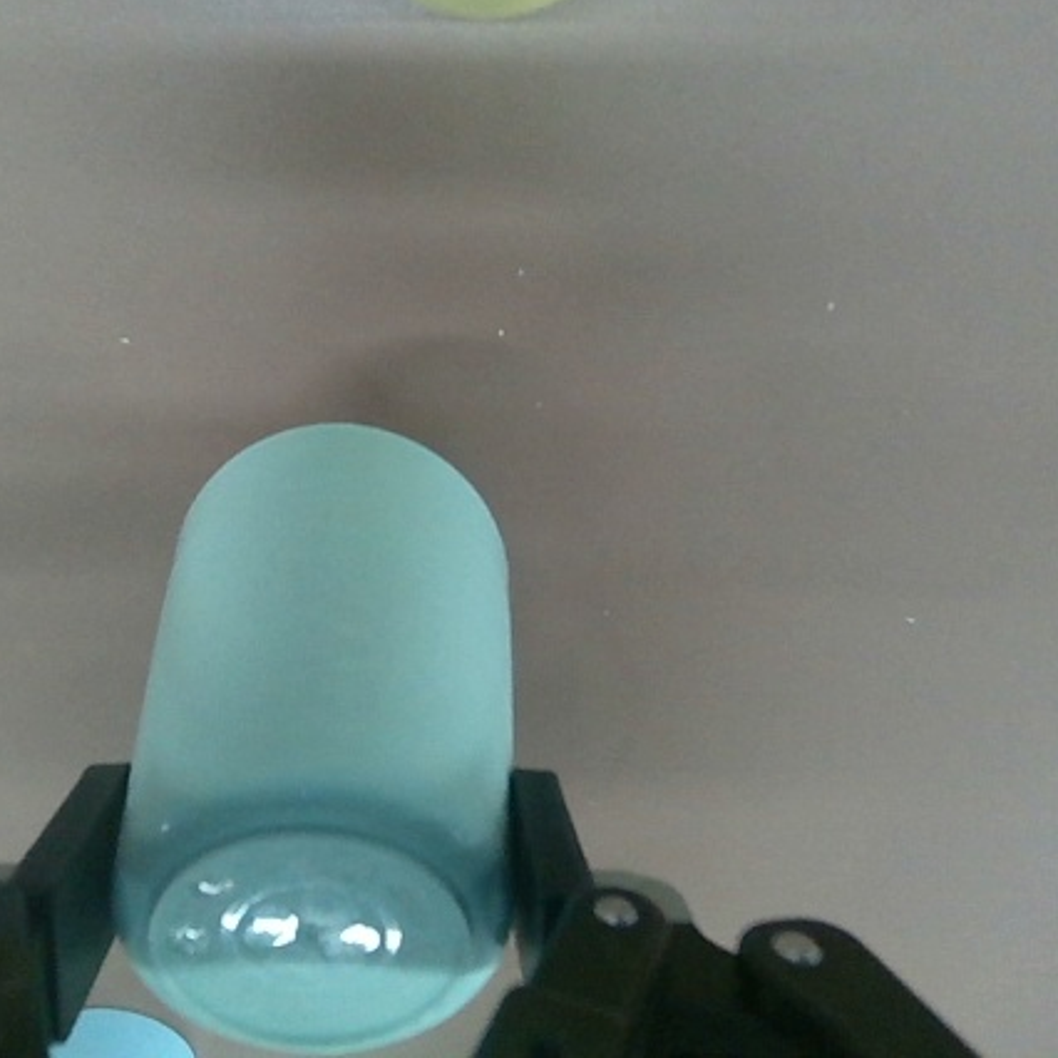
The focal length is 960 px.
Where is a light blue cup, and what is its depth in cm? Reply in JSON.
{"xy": [311, 877], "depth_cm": 12.5}
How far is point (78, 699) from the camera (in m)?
0.347
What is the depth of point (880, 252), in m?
0.267
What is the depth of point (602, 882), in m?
0.119
